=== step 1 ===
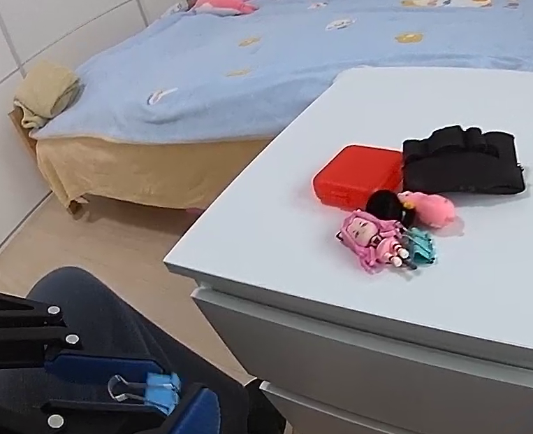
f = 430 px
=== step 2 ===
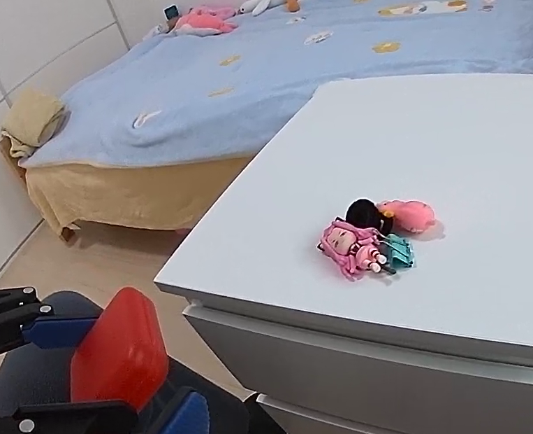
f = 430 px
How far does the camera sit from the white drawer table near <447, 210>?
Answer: 30.4 cm
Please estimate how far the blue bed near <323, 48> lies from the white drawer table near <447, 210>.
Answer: 85.2 cm
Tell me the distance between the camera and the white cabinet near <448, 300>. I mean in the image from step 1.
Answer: 23.7 cm
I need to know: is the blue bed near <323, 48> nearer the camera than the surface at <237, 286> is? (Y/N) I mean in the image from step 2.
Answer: N
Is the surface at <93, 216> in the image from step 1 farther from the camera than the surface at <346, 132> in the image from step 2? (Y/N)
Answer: Y
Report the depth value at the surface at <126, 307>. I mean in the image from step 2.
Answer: 19.4 cm
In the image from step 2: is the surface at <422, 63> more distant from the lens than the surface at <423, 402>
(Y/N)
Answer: Y
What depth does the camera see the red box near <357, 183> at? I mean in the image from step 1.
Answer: 32.6 cm
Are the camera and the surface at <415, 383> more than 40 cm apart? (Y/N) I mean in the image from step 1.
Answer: N
